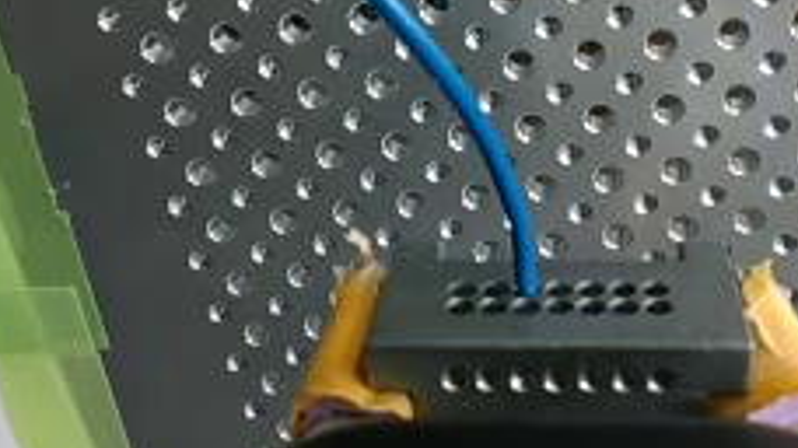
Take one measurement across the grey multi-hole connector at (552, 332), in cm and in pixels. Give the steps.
Real size ≈ 4.0 cm
Endpoints: (372, 332), (747, 332)
Size in the image = 747 − 372 = 375 px
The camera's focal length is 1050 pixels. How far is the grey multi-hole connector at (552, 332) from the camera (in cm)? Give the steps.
Distance from the camera = focal length × real size / size in the image = 1050 × 4.0 / 375 = 11.2 cm
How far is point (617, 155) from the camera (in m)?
0.309
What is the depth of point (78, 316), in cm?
34.2
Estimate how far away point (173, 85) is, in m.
0.303
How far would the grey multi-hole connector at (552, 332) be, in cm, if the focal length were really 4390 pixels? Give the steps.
Distance from the camera = focal length × real size / size in the image = 4390 × 4.0 / 375 = 46.8 cm
